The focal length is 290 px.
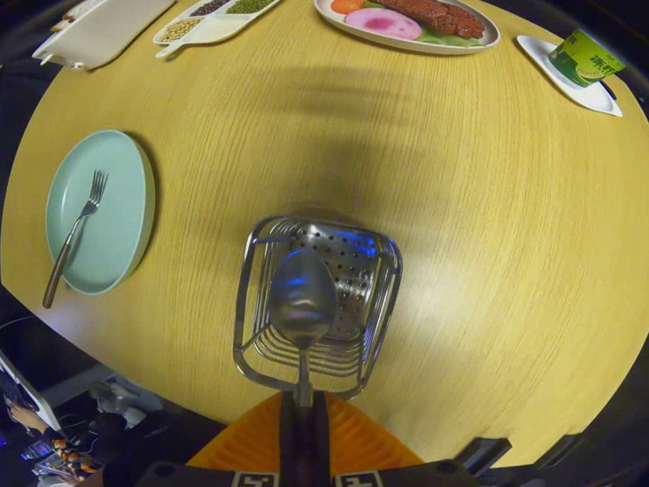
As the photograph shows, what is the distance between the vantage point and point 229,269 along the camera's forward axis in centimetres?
25.1

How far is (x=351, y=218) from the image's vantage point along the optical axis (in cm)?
23.7

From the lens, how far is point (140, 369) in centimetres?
27.2

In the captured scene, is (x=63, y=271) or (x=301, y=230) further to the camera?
(x=63, y=271)

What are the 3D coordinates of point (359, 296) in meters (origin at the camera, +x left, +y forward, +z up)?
(-0.029, 0.228, -0.048)

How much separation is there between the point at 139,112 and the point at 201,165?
0.469 ft

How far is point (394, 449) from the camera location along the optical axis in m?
0.073

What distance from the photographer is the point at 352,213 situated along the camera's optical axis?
23.6 centimetres

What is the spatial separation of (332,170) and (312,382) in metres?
0.220

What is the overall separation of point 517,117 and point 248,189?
0.274 meters

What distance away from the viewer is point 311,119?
0.786ft

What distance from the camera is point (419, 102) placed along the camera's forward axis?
8.93 inches

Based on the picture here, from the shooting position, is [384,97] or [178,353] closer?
[384,97]

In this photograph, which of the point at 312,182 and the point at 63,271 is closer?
the point at 312,182

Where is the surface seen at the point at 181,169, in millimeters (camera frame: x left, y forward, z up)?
(138, 255, 89)

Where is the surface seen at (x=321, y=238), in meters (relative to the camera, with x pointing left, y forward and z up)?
(0.002, 0.229, 0.005)

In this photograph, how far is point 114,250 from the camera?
26.1 cm

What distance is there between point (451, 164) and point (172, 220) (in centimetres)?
26.2

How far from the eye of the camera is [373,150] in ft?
0.766

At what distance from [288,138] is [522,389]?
14.42 inches

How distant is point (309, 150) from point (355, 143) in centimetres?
4.0
